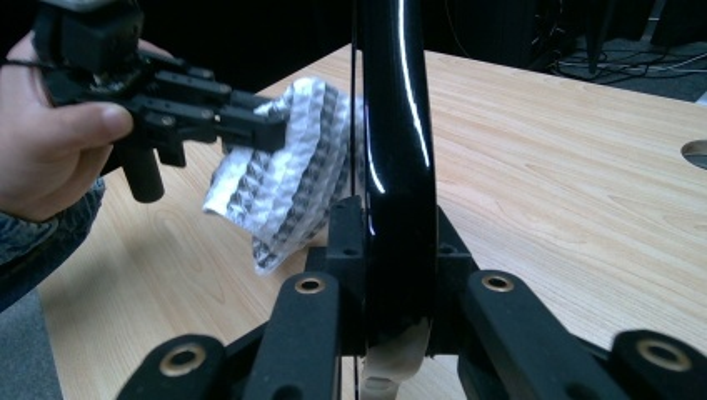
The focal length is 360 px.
depth at pixel (35, 330) (millimetres)	1150
range to pixel (594, 230) (millimetres)	287
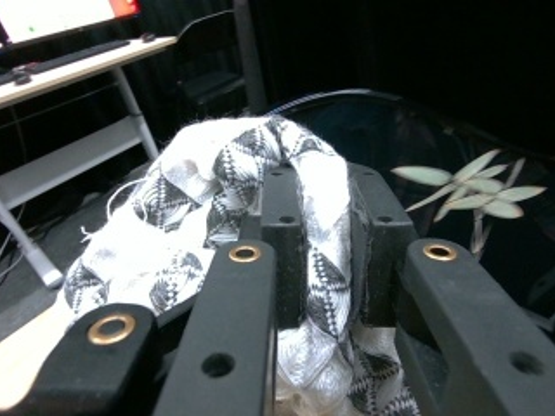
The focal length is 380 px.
depth at pixel (189, 96) (millimetres)	1879
range to pixel (118, 163) (millimetres)	2212
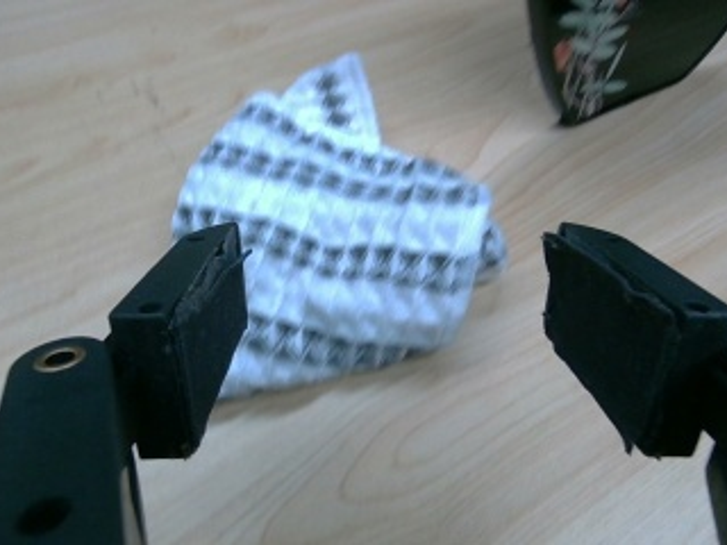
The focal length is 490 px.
depth at pixel (573, 96) (millimetres)	265
range to pixel (555, 369) (millimetres)	193
